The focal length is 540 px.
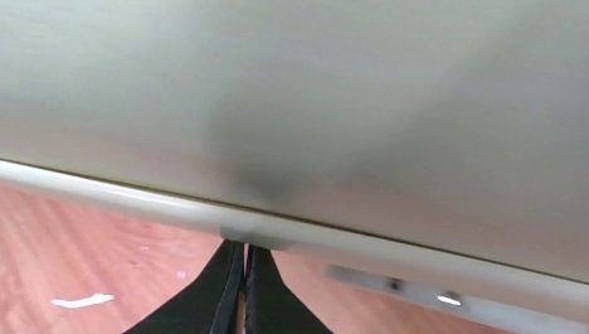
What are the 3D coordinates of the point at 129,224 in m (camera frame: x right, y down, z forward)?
(-0.087, 0.030, 0.279)

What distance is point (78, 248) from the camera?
28.2cm

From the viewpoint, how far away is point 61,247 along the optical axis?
284mm

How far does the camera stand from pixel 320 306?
10.02 inches

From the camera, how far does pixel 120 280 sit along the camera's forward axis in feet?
0.90

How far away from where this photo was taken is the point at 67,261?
0.28 metres

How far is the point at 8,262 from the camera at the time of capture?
28.7 centimetres

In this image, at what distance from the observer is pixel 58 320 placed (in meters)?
0.27

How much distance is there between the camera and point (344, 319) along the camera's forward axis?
252mm

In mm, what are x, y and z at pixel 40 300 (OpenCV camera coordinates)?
(-134, 71, 278)

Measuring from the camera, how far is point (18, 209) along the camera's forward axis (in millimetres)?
293
